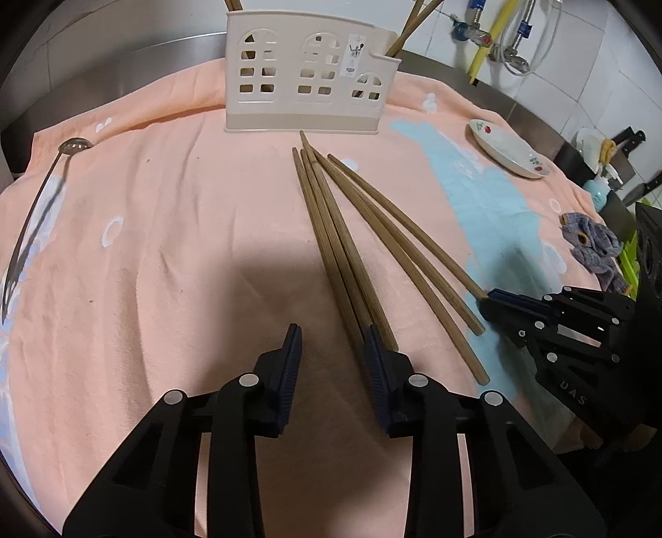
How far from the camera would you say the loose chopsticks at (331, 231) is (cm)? Approximately 17.1 centimetres.
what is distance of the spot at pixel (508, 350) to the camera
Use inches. Roughly 5.7 inches from the viewpoint.
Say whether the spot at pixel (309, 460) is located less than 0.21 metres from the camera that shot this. yes
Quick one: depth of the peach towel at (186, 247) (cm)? The camera is 14.5 centimetres from the peach towel at (186, 247).
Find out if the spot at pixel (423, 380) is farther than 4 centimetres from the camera yes
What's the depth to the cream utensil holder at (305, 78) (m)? Depth: 0.207 metres.
